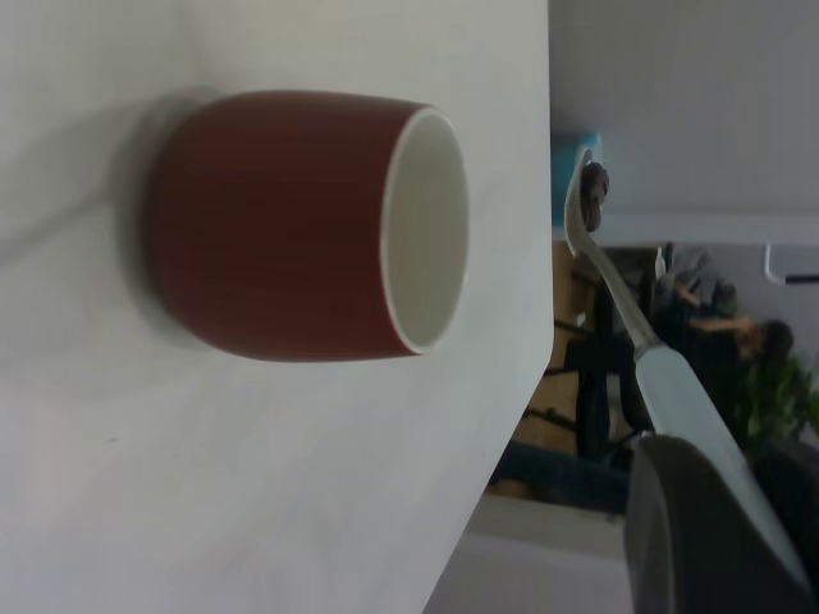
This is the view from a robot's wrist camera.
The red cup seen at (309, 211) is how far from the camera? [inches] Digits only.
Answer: 8.7
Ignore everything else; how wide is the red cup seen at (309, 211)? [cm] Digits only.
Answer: 10.9
